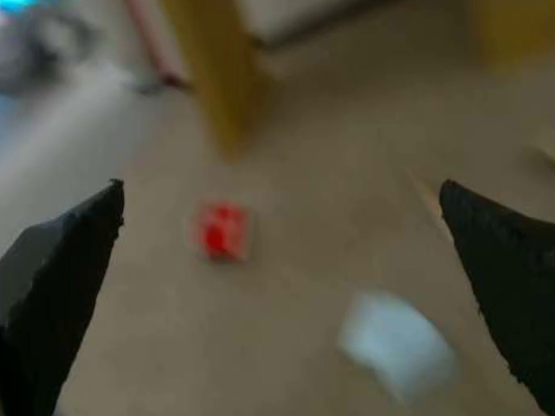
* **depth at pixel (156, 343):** 71.8 centimeters
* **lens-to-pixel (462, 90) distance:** 79.3 centimeters
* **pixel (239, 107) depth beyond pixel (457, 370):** 70.8 centimeters
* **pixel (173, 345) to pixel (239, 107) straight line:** 63.3 centimeters
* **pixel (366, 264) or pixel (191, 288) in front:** Pixel (366, 264)
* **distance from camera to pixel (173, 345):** 69.3 centimeters
